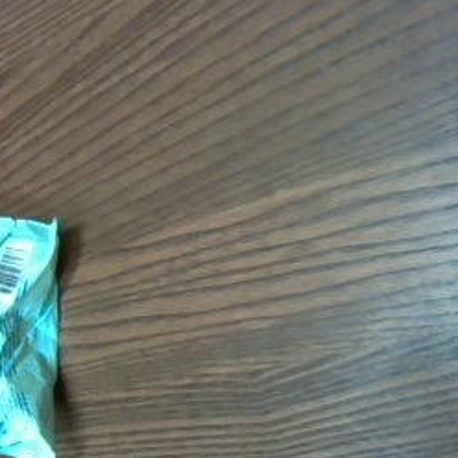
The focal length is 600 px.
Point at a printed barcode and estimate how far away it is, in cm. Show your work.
Pixel: (17, 248)
Opposite edges: (0, 292), (20, 241)
Size in the image = √((20 − 0)² + (292 − 241)²) = 55 px
Actual size ≈ 2.7 cm
Distance from the camera = focal length × actual size ÷ size in the image = 600 × 2.7 ÷ 55 = 29.5 cm
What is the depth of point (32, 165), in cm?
32.8
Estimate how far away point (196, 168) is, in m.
0.28
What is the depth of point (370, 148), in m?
0.24
